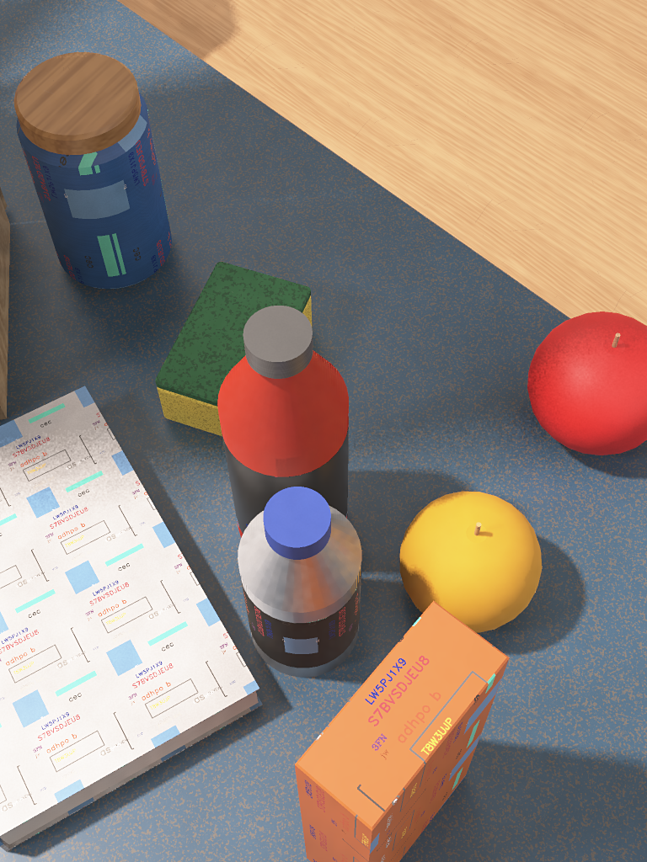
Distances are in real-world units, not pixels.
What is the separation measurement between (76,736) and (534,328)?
365 millimetres

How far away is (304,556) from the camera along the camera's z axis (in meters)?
0.514

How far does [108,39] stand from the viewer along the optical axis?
2.823 feet

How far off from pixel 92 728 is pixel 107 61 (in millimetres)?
365

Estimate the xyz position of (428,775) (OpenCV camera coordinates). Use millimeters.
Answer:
(40, 132, 444)

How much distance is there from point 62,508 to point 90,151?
196mm

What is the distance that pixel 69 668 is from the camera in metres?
0.587

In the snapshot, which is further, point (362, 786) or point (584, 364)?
point (584, 364)

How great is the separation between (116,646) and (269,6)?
185.0 centimetres

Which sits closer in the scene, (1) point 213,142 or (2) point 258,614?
(2) point 258,614

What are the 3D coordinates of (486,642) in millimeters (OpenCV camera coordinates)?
(61, 79, 435)

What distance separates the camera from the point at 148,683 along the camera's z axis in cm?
58.3

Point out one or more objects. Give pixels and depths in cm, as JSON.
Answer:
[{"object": "bottle", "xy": [283, 416], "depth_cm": 52.1}, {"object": "box", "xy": [398, 743], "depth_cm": 41.6}]

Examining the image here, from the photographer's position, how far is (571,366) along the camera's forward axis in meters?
0.626

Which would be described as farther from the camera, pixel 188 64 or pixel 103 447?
pixel 188 64

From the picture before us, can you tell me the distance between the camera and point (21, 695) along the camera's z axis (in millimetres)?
580

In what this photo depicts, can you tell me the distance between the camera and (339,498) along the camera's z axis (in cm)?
60.0

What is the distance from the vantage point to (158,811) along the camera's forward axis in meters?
0.578
